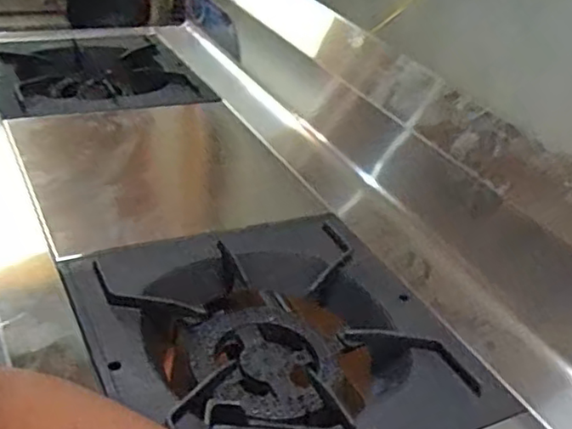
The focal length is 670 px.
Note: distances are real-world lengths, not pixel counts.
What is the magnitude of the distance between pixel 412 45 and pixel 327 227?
1.020 m

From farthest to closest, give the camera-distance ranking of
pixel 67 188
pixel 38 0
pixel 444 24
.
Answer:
pixel 38 0
pixel 444 24
pixel 67 188

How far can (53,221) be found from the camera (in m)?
0.652

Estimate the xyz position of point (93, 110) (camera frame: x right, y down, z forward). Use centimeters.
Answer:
(-26.0, -14.0, 90.1)

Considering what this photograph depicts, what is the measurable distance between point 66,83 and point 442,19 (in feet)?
3.037

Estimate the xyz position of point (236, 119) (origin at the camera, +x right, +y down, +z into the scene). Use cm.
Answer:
(-6.9, -13.3, 93.4)

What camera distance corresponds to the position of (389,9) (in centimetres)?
156.3

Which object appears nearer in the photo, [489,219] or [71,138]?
[489,219]

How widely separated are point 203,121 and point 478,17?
0.873m

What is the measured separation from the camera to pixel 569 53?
4.736 feet

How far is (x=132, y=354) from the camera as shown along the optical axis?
1.705 ft

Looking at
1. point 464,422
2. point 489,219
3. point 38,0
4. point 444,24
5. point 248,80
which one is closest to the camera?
point 464,422

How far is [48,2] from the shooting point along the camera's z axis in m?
2.071

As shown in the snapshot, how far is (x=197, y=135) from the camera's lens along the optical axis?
2.862 feet

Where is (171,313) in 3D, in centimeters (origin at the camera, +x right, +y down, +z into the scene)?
(-9.9, 8.5, 57.2)

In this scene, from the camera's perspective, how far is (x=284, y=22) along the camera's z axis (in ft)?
3.647

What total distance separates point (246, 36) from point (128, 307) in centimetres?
61.0

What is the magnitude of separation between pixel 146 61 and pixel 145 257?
0.495 meters

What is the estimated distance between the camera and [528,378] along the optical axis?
22.58 inches

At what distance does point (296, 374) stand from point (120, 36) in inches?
28.24

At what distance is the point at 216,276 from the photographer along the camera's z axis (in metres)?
0.640

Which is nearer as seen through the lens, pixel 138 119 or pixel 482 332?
pixel 482 332

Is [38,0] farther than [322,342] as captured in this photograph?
Yes
